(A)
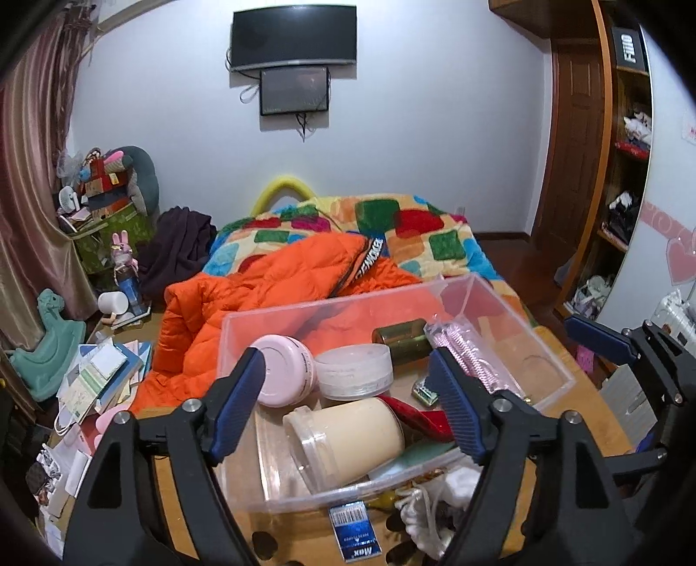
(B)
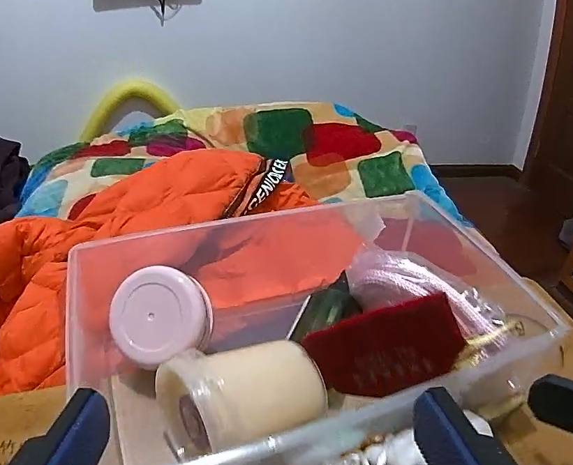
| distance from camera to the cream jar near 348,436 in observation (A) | 5.6 in |
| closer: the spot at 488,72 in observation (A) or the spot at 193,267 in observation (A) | The spot at 193,267 in observation (A) |
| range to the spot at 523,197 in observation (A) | 77.3 in |
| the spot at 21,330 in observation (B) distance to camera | 11.6 in |
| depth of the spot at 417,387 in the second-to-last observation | 8.9 in |
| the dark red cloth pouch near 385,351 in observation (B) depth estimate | 7.2 in |
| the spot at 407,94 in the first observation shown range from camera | 54.0 in |
